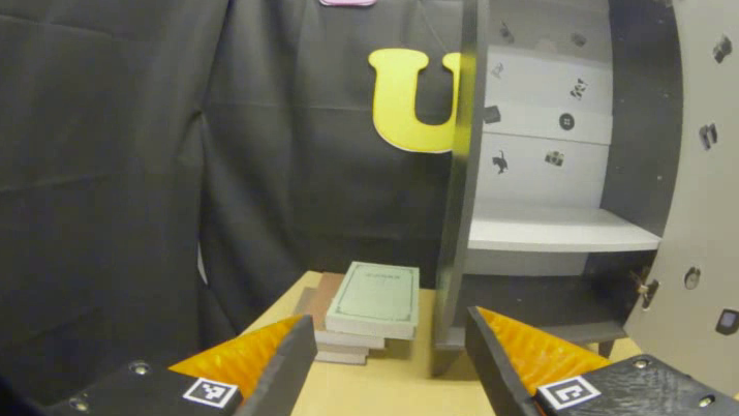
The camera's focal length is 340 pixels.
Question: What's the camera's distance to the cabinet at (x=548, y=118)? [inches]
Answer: The depth is 24.9 inches.

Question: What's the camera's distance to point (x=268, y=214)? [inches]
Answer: The depth is 38.2 inches.

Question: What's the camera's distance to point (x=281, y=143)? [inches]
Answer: The depth is 36.0 inches.

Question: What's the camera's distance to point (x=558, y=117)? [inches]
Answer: The depth is 24.6 inches.

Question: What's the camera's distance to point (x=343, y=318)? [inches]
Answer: The depth is 23.2 inches.

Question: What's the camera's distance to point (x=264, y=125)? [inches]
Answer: The depth is 35.5 inches.

